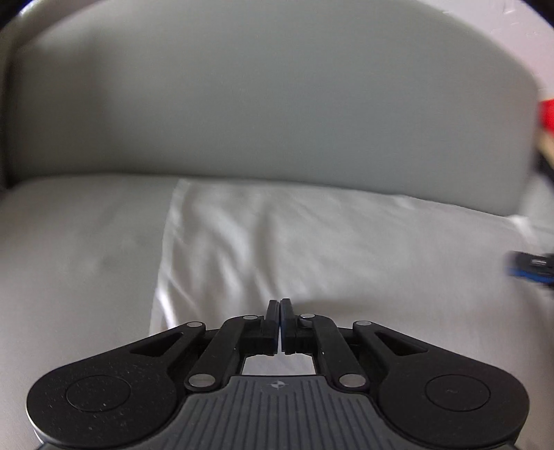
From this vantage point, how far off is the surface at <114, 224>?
The depth is 7.1 inches.
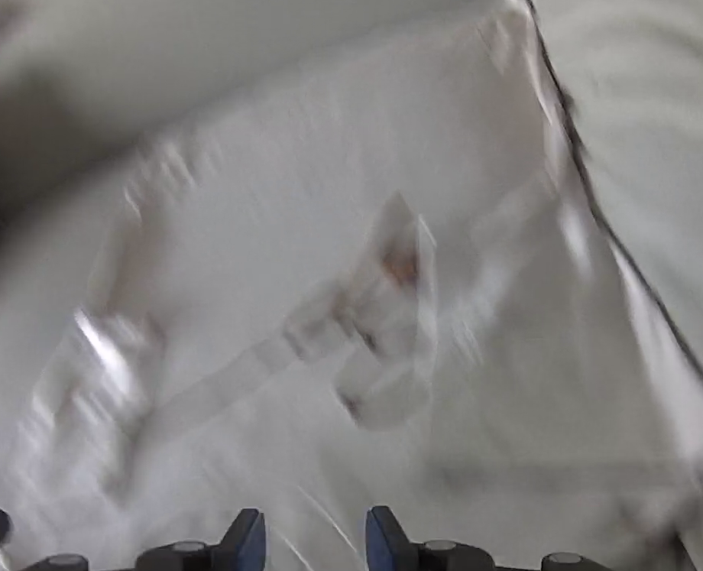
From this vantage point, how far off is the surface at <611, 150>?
The depth is 12.2 inches.
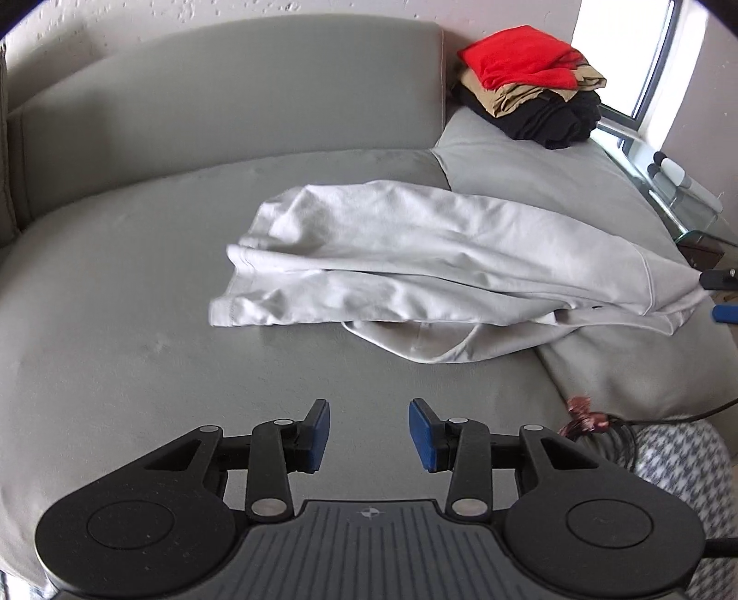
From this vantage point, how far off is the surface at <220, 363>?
The depth is 9.8 inches.
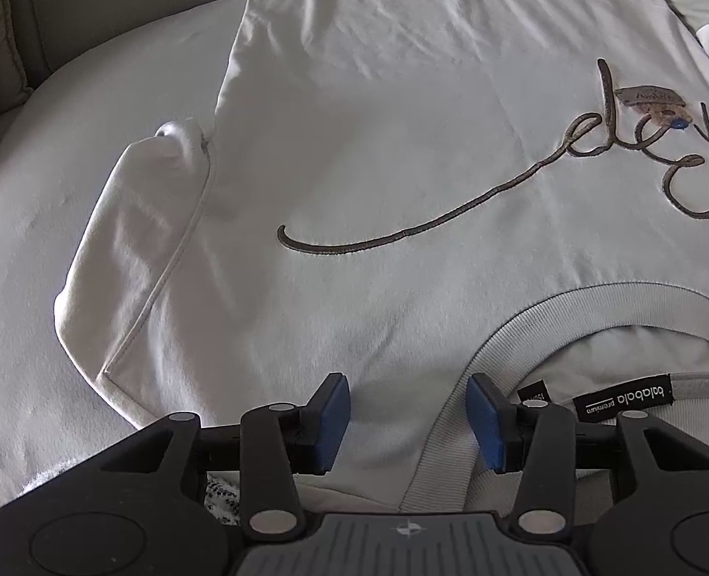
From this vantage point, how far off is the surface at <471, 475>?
The depth is 5.4 inches.
